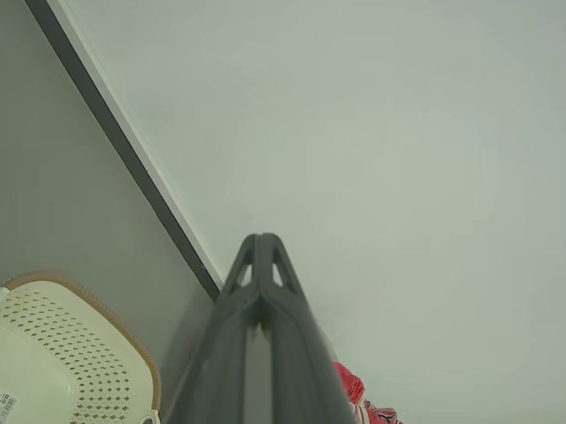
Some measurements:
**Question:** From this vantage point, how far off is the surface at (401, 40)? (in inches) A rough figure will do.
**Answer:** 22 inches

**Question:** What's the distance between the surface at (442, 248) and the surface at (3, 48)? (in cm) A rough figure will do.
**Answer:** 92 centimetres

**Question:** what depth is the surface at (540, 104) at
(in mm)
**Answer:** 574 millimetres

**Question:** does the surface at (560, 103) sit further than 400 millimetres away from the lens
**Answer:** yes

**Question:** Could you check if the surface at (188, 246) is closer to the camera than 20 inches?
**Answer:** no

